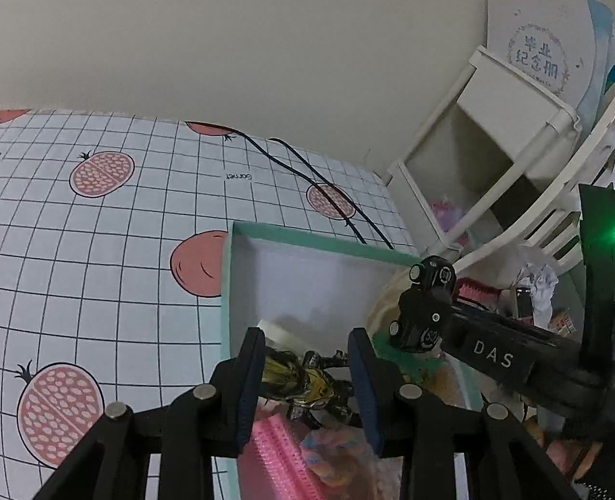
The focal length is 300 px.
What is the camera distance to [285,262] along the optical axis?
255 millimetres

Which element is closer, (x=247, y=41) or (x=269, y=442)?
(x=269, y=442)

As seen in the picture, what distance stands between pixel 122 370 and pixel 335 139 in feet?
1.505

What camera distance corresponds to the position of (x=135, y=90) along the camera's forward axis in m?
0.330

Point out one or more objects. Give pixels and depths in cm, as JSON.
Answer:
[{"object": "pink comb", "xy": [291, 470], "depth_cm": 13.6}]

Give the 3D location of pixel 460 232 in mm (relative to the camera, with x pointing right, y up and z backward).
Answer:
(223, 27, -393)

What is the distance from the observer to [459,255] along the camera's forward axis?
1.404 ft

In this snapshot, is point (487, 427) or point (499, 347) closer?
point (487, 427)

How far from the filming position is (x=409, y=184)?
1.614ft

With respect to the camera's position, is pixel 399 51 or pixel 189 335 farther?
pixel 399 51

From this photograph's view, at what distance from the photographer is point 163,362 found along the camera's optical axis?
16.6 cm

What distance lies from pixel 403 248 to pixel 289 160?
0.184m

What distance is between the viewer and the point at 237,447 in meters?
0.060

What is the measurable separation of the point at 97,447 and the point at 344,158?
1.761 ft

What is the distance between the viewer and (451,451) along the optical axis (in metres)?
0.050

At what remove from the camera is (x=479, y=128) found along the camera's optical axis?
20.10 inches

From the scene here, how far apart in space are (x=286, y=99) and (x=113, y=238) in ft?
1.071

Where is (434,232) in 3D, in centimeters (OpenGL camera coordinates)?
(19.6, 2.8, -42.9)
